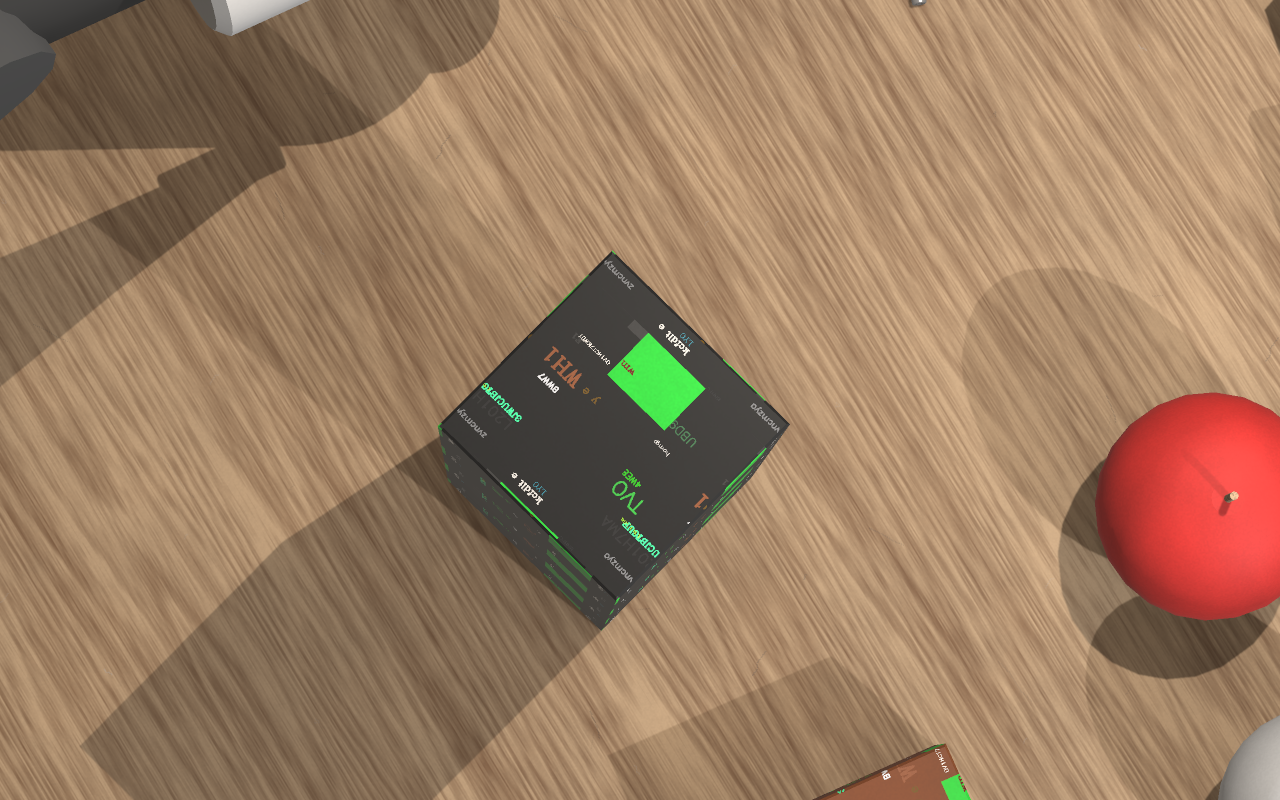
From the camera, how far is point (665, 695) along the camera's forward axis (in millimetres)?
1268

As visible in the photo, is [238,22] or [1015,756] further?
[1015,756]

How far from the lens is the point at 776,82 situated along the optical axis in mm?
1289

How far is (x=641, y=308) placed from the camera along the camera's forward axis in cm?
109.7

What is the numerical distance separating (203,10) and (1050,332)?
1.230 feet

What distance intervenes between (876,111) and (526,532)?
212 millimetres

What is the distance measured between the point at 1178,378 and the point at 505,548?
0.221 meters

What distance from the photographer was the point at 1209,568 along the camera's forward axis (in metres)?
1.218

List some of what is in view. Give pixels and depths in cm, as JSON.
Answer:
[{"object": "box", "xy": [607, 440], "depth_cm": 109.3}]

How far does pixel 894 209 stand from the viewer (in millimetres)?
1286

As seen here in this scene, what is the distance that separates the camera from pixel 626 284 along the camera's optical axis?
1.097 meters

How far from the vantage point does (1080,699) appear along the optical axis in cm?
127.2

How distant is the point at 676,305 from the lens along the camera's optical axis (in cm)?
128.1

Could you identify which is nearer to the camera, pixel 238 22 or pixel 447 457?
pixel 238 22

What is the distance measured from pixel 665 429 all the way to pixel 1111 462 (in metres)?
0.202

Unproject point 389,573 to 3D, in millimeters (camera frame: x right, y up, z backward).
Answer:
(-79, -55, -1269)

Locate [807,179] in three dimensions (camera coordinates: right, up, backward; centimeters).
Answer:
(5.3, 7.0, -128.6)

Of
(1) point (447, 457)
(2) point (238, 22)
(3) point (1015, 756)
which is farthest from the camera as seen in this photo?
(3) point (1015, 756)
